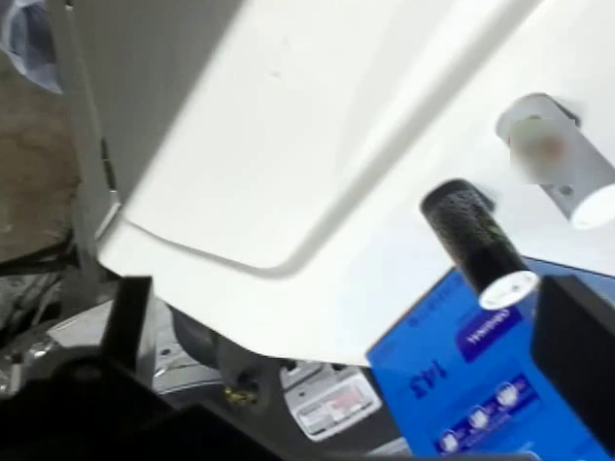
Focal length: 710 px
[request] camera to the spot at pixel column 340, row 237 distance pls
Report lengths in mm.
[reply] 583mm
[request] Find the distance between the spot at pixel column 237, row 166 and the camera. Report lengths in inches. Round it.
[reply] 21in
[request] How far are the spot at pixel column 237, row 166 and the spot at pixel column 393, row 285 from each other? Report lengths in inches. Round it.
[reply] 8in
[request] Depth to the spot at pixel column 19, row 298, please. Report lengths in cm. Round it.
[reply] 171cm
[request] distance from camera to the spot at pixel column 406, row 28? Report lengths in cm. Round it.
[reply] 47cm
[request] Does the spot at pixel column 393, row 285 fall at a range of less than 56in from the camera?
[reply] yes
